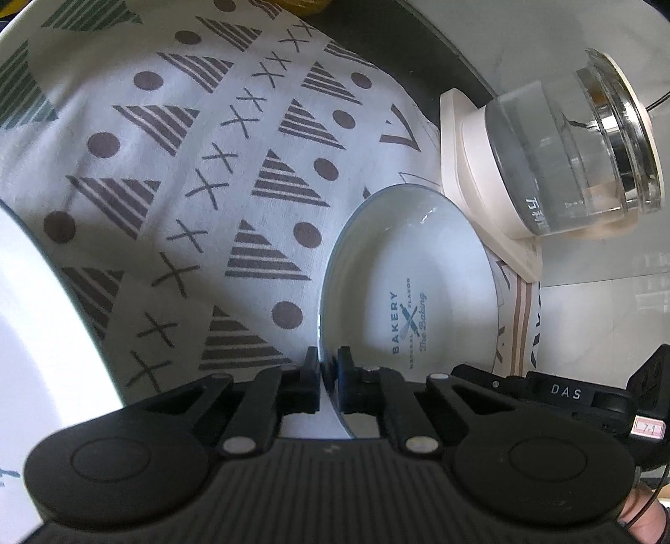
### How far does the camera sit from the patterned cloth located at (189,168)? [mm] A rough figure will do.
It's roughly 141 millimeters from the lens.

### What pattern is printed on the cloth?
It has striped triangles, dots and rows of crosses.

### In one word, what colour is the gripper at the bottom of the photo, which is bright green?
Black

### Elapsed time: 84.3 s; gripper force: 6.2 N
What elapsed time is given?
84.3 s

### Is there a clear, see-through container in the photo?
Yes, at the upper right.

